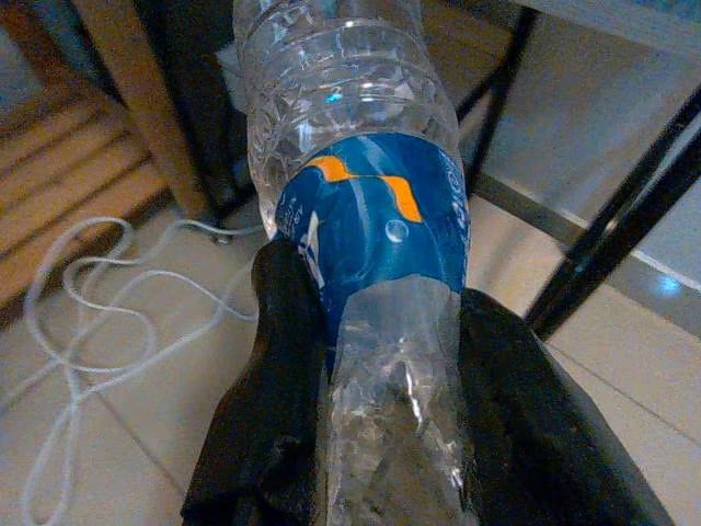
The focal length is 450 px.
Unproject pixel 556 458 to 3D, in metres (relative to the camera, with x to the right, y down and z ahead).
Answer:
(0.027, 0.026, 0.057)

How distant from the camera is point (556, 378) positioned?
64 mm

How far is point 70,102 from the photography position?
883mm

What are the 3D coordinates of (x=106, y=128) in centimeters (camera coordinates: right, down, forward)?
(-46.5, -24.9, 84.4)

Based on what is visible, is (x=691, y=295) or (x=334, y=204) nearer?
(x=334, y=204)

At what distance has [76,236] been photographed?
2.403 ft

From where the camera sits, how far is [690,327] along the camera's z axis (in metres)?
0.742

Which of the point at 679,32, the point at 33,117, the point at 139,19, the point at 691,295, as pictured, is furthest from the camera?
the point at 33,117

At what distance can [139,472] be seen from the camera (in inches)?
25.97

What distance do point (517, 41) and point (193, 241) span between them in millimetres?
648

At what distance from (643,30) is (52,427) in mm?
861

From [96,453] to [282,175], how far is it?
75.3 cm

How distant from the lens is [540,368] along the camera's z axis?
65 millimetres

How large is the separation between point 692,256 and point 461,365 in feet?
2.597

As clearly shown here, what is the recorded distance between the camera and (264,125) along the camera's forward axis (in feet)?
0.366

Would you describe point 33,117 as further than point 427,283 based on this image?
Yes

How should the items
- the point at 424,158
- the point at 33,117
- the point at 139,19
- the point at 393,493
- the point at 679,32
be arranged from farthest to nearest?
the point at 33,117
the point at 139,19
the point at 679,32
the point at 424,158
the point at 393,493

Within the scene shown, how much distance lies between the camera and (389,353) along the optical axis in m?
0.071

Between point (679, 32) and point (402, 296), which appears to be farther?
point (679, 32)

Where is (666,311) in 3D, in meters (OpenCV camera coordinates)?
(0.543, 0.090, 0.754)

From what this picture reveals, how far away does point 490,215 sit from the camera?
828mm

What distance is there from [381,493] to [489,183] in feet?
2.706

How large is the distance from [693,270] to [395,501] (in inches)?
32.24
